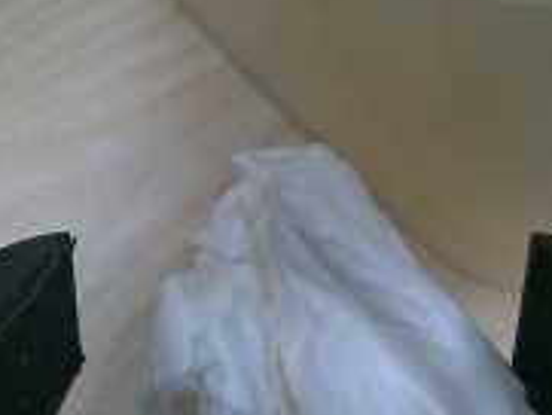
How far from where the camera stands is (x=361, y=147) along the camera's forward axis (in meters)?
0.142

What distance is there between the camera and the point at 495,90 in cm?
10.1

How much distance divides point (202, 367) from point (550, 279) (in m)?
0.047

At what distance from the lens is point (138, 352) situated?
5.10 inches

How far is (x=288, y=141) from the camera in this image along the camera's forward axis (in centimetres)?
15.9

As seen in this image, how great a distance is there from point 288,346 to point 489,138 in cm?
5.0

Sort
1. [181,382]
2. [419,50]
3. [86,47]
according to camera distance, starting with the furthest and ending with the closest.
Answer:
1. [86,47]
2. [419,50]
3. [181,382]

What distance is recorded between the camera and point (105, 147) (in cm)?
15.3

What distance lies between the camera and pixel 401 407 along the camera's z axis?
0.264 ft

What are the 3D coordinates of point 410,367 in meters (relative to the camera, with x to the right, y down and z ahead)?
(0.017, 0.020, 0.083)

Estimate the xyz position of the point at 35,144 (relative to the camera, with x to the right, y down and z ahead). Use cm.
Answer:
(-5.6, -1.4, 15.2)

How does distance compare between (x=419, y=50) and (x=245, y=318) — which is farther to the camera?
(x=419, y=50)

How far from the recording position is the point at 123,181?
14.9 centimetres

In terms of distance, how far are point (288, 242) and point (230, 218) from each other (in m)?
0.013

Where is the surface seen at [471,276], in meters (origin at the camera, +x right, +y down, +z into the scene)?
(0.041, 0.015, 0.143)

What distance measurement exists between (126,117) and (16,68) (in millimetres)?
31

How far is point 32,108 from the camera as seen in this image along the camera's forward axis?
6.16 inches

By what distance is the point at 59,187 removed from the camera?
146 mm

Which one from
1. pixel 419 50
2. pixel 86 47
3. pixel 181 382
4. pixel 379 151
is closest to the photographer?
pixel 181 382

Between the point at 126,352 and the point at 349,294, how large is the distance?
6.0cm

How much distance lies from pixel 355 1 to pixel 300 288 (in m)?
0.054

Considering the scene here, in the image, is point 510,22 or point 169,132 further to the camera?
point 169,132

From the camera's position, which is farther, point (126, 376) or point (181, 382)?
point (126, 376)
